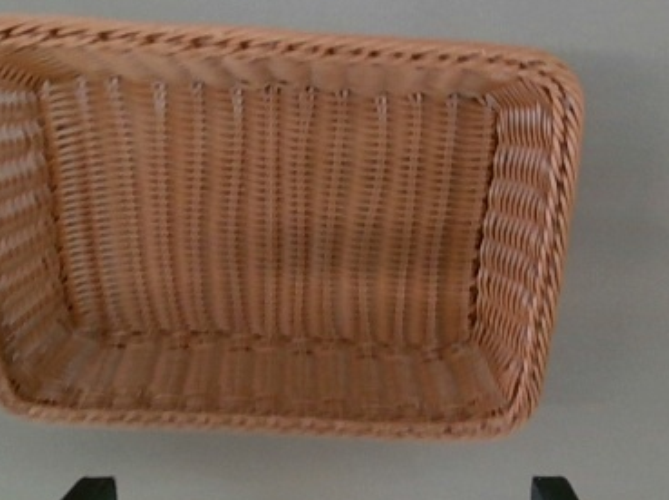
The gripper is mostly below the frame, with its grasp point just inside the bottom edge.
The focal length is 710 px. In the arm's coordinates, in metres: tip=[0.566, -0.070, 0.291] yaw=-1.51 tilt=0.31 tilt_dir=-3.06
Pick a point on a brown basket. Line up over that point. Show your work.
Brown basket: pixel (249, 229)
Spot straight below the gripper: (346, 145)
Gap right in the image ≈ -0.064 m
Gap up in the image ≈ -0.053 m
Image right, in the arm's axes = (cos(yaw), sin(yaw)) = (cos(-1.51), sin(-1.51)) = (0.061, -0.998)
Image up, in the arm's axes = (-sin(yaw), cos(yaw)) = (0.998, 0.061)
Move = gap right × image right + gap up × image up = -0.064 × (0.061, -0.998) + (-0.053) × (0.998, 0.061) = (-0.057, 0.061) m
Goal = tip + move = (0.566, -0.070) + (-0.057, 0.061) = (0.509, -0.009) m
Distance to move = √((-0.057)² + 0.061²) = 0.083 m
Lined up before the move (within 0.02 m)? 0.083 ≥ 0.02, so no
